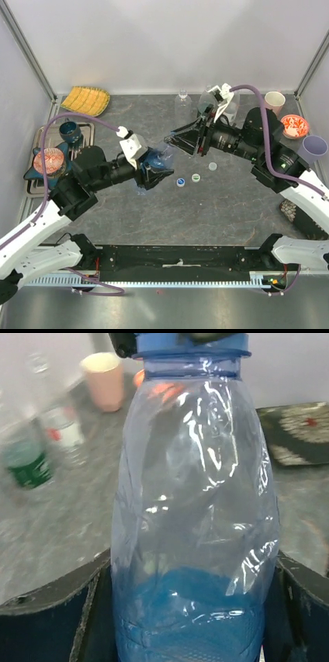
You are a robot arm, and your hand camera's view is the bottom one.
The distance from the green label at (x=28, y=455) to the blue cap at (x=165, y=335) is 48.2 cm.
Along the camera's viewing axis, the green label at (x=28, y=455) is 50.6 cm out.
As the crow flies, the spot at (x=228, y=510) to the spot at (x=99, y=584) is 4.6 cm.
